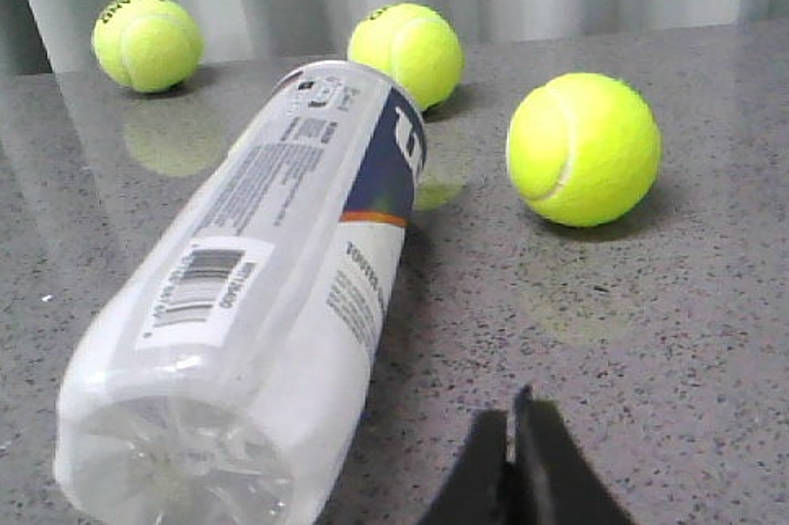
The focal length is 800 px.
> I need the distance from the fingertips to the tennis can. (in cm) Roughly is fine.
11 cm.
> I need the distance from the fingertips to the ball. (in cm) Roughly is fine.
22 cm.
